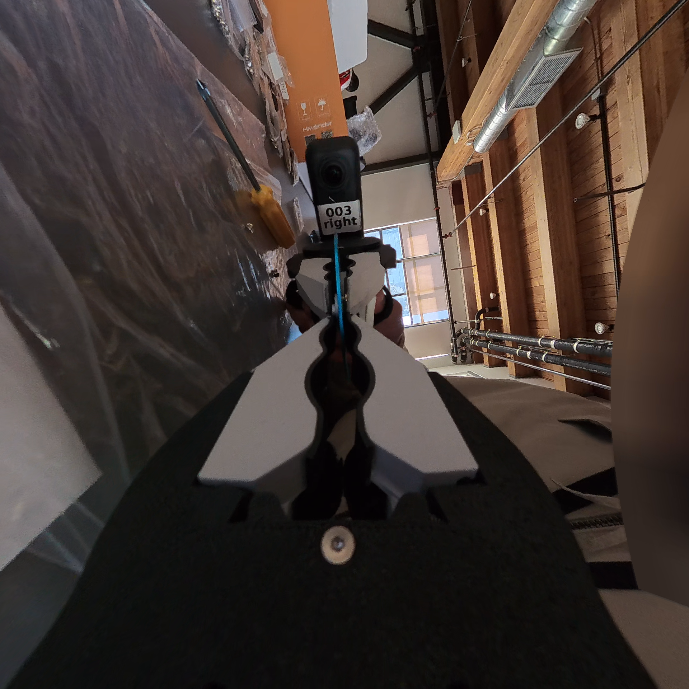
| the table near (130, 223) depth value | 9 cm |
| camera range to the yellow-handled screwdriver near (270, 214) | 23 cm |
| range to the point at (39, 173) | 7 cm |
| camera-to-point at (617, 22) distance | 229 cm |
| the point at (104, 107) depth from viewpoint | 9 cm |
